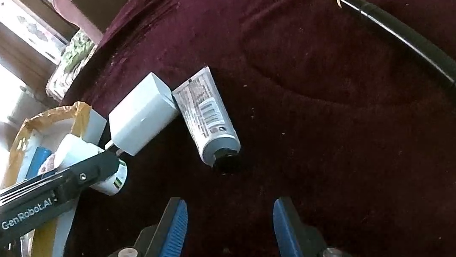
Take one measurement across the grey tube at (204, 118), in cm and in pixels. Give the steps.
True span ≈ 2.7 cm
Edges: (187, 126), (226, 109)
Apparent span = √((226 − 187)² + (126 − 109)²) = 43 px
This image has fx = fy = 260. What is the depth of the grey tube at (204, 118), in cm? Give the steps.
Depth = focal length × true span ÷ apparent span = 260 × 2.7 ÷ 43 = 16.3 cm
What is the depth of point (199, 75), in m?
0.201
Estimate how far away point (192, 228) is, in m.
0.144
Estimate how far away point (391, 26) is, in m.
0.124
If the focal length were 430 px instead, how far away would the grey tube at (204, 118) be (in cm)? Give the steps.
Depth = focal length × true span ÷ apparent span = 430 × 2.7 ÷ 43 = 27.0 cm
